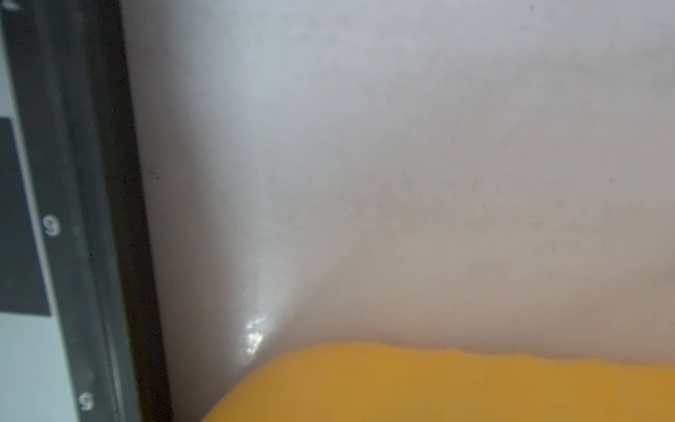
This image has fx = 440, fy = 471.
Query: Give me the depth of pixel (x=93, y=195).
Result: 0.087 m
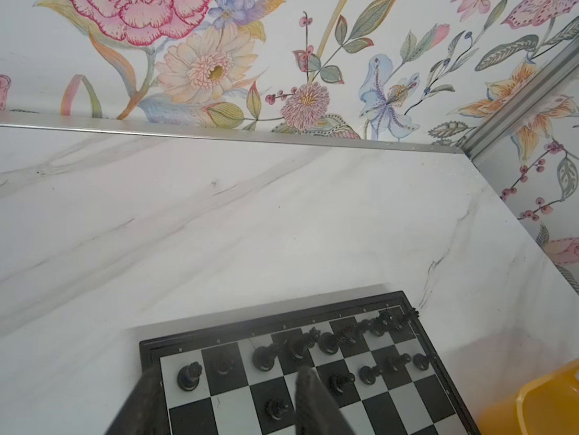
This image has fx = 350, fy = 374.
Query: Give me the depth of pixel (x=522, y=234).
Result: 0.723 m
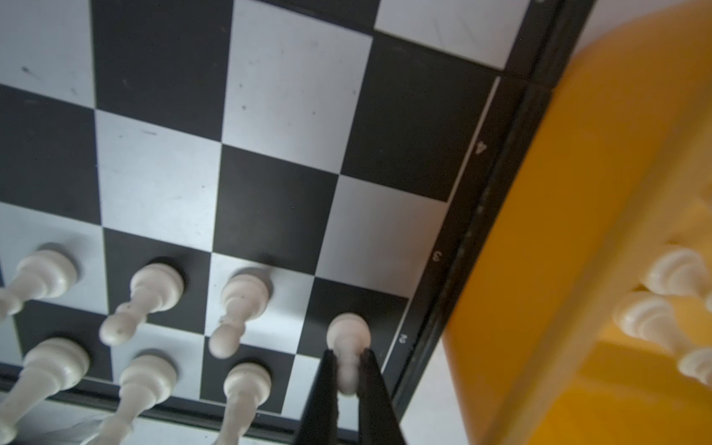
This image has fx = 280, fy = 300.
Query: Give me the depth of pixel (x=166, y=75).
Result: 0.073 m
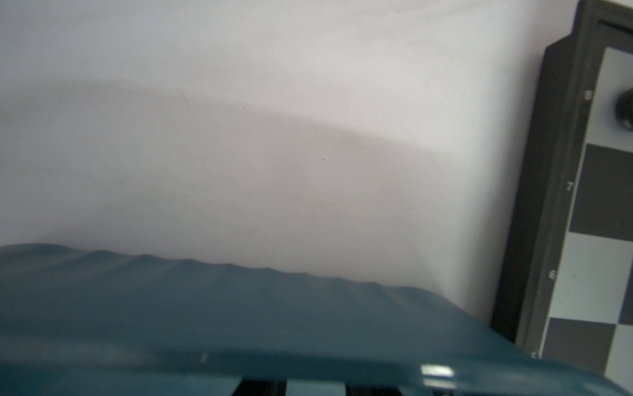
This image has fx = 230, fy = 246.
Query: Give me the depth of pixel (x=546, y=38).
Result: 0.107 m
